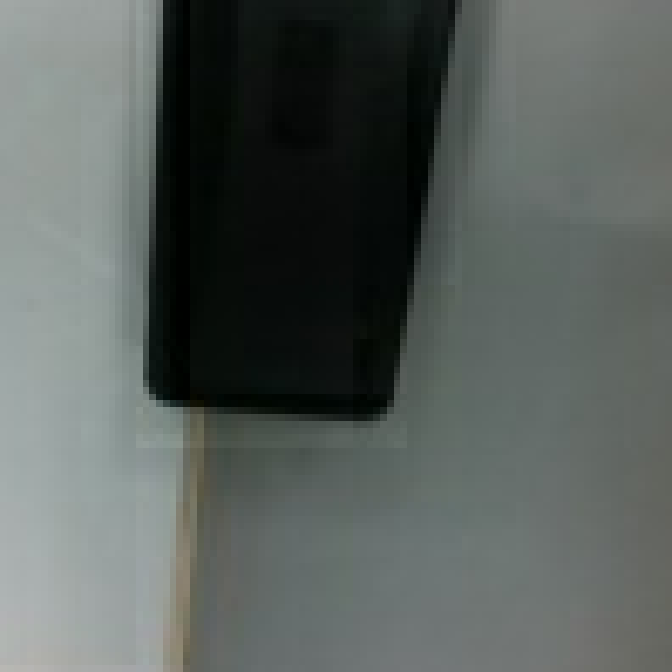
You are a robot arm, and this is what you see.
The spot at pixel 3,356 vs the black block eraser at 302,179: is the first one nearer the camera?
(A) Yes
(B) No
(B)
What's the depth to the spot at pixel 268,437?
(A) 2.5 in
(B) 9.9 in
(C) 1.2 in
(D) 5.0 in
(B)
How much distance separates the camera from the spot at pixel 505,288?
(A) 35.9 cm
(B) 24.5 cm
(B)
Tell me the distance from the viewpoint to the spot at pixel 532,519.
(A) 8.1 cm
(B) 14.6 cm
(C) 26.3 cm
(C)
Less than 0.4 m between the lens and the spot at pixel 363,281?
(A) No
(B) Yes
(B)
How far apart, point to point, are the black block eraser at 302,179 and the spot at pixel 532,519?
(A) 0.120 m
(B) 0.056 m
(A)
